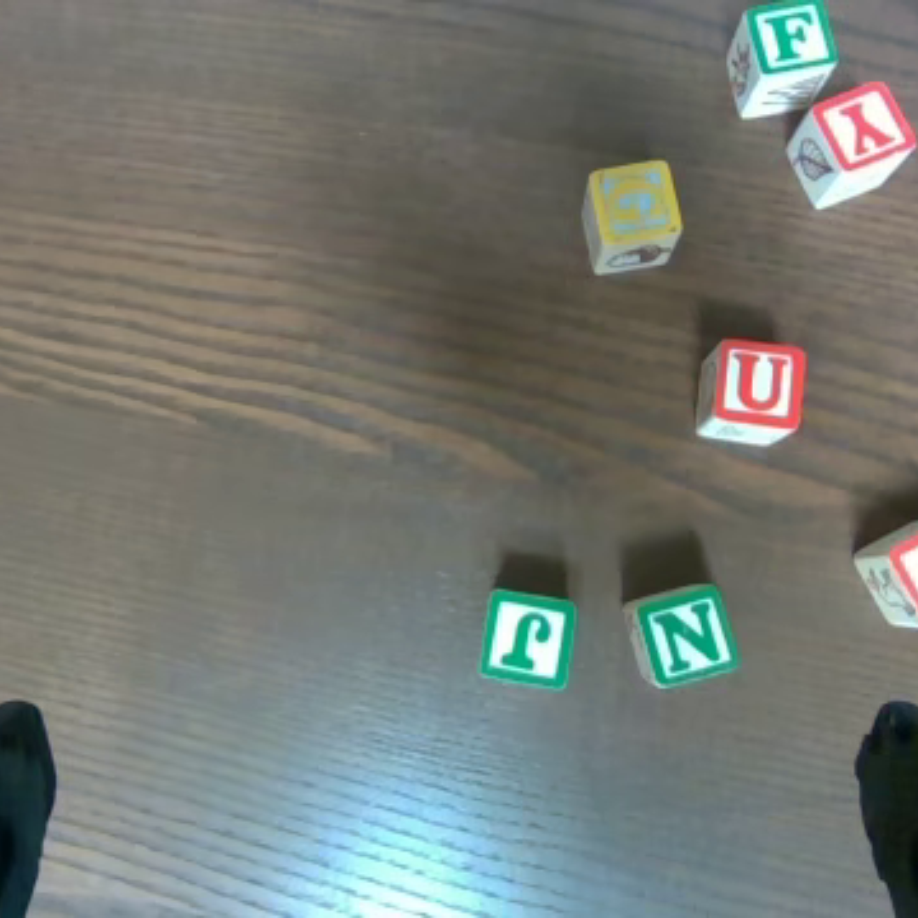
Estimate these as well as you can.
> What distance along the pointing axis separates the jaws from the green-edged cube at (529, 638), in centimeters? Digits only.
16.0
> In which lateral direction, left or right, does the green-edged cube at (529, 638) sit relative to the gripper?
right
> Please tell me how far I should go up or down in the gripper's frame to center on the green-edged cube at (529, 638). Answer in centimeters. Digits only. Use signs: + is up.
-10.9
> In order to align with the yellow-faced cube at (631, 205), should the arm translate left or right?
right
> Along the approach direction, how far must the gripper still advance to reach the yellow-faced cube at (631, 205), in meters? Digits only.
0.251
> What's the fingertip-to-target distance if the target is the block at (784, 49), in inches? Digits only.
12.7
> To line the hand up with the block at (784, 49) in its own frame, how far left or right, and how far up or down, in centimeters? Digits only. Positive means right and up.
(13.1, 7.5)
